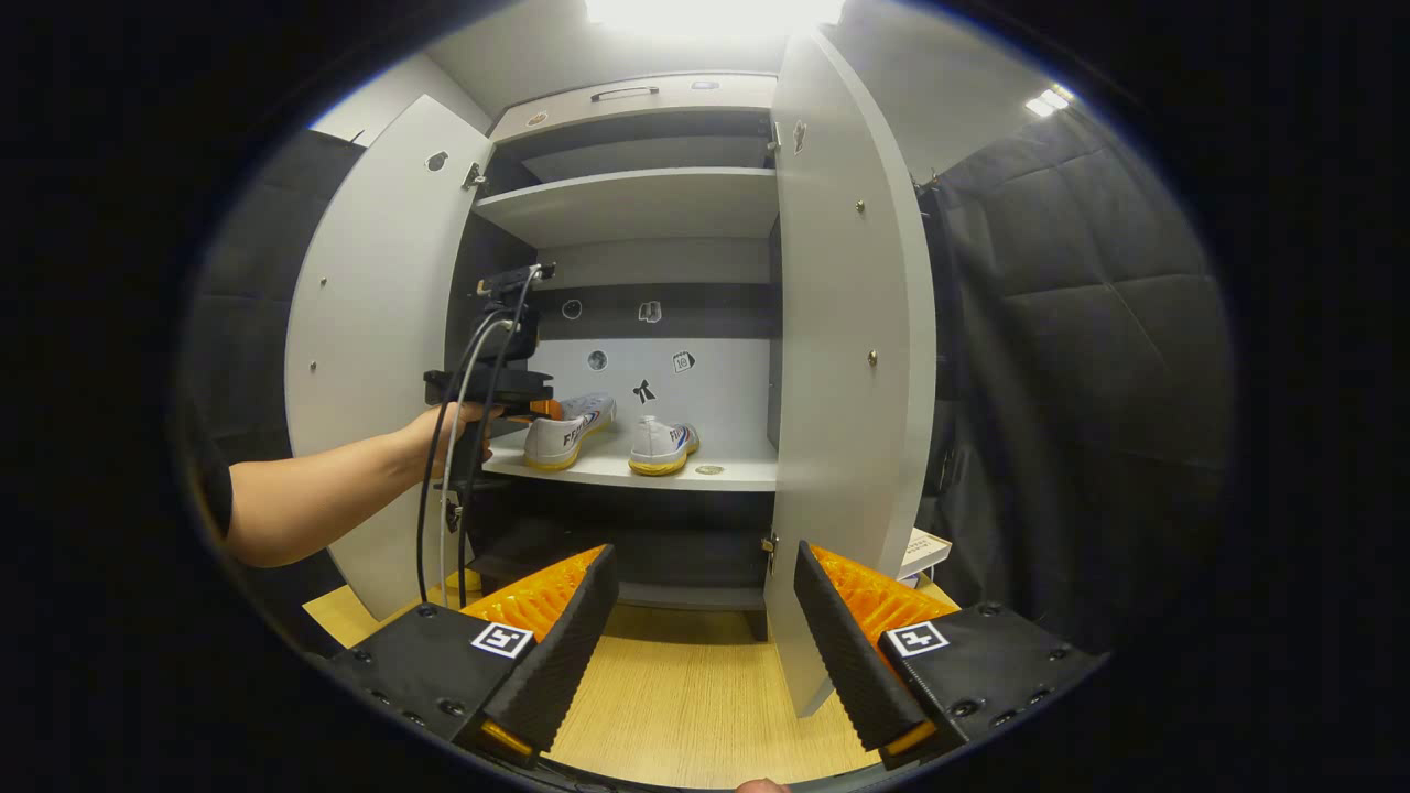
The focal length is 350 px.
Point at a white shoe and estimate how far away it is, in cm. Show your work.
Location: (663, 442)
Edges: (634, 442), (689, 454)
Size in pixels = √((689 − 634)² + (454 − 442)²) = 56 px
Real size ≈ 7.1 cm
Distance = focal length × real size / size in pixels = 350 × 7.1 / 56 = 44.4 cm
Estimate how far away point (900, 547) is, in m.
0.136
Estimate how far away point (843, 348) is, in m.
0.208
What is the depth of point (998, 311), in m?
0.670
